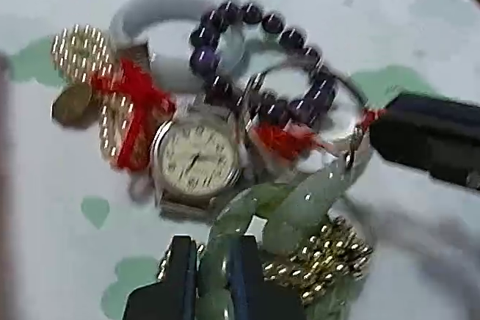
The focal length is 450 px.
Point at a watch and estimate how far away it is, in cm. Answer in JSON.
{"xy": [197, 145], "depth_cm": 17.5}
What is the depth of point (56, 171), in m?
0.179
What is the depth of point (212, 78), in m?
0.202
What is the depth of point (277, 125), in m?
0.191
